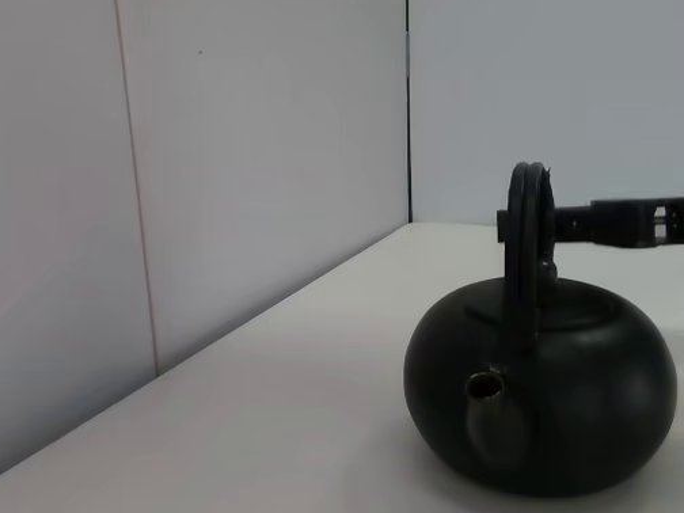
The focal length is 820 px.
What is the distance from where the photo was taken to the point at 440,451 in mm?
422

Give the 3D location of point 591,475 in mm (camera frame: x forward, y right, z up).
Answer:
(385, 113, -99)

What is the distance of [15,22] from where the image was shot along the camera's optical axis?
45.0cm

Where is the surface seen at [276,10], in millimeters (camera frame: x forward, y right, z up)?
(658, -53, 198)

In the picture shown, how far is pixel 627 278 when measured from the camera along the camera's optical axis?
0.712 metres

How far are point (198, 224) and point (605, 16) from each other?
439 millimetres

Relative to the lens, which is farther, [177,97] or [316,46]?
[316,46]

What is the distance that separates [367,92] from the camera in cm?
80.5

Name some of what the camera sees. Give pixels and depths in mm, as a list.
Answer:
- spout (496, 415): 376 mm
- handle (528, 262): 378 mm

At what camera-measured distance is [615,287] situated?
0.696 metres

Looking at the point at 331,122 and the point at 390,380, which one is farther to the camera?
the point at 331,122

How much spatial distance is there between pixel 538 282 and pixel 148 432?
0.251m

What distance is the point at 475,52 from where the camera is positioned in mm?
840

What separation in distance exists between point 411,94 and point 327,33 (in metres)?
0.178

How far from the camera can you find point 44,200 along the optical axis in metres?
0.482

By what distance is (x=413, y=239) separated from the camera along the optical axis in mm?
859

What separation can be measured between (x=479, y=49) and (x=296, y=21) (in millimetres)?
234

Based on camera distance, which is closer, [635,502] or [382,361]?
[635,502]
